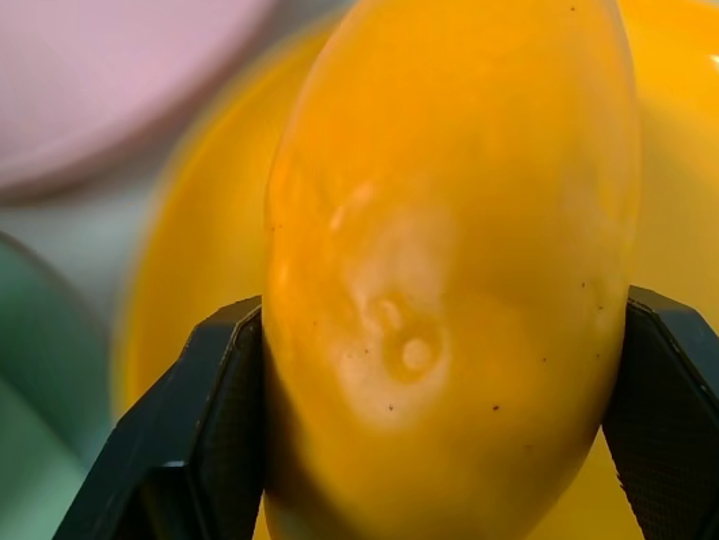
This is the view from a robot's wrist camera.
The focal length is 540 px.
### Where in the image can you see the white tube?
not found

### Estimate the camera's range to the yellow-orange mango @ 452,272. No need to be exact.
6 cm

